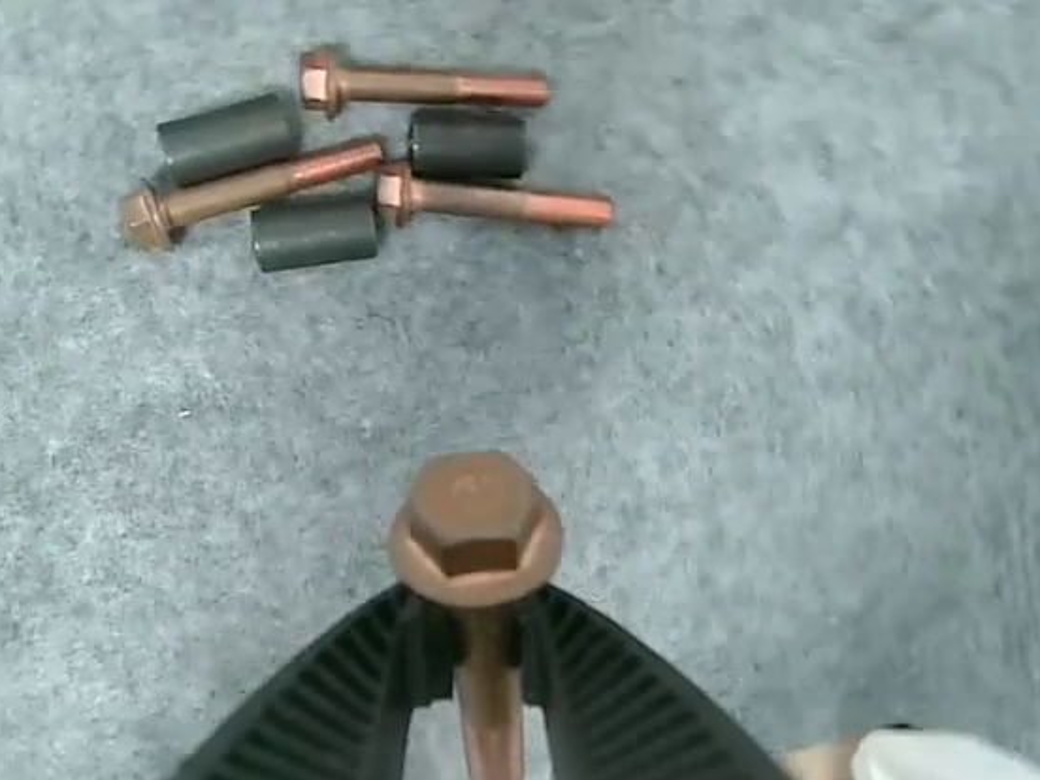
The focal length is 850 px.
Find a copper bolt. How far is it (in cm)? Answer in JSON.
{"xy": [151, 215], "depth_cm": 23.2}
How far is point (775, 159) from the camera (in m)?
0.29
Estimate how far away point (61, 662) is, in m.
0.24
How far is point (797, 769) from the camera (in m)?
0.30
